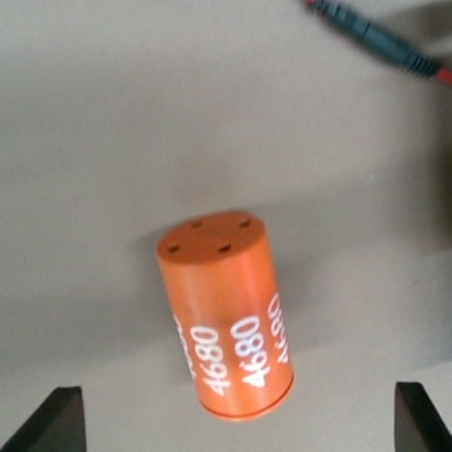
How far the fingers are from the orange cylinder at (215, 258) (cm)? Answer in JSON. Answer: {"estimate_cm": 5.4}
